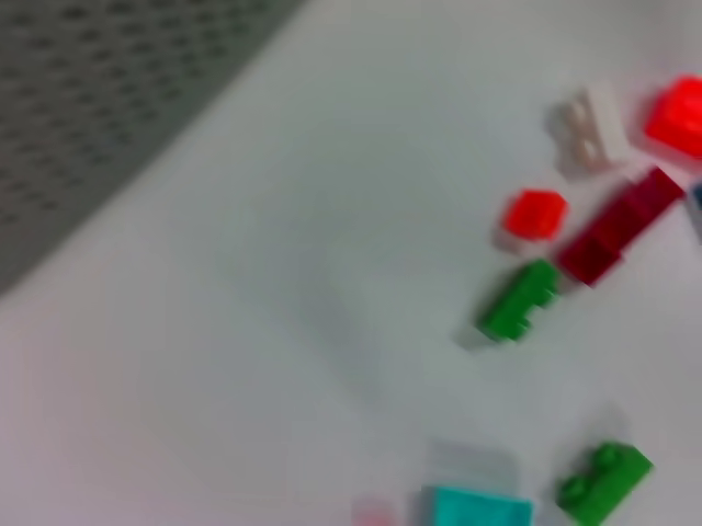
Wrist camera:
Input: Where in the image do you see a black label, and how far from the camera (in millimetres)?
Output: No black label visible
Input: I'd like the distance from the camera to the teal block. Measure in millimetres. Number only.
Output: 230
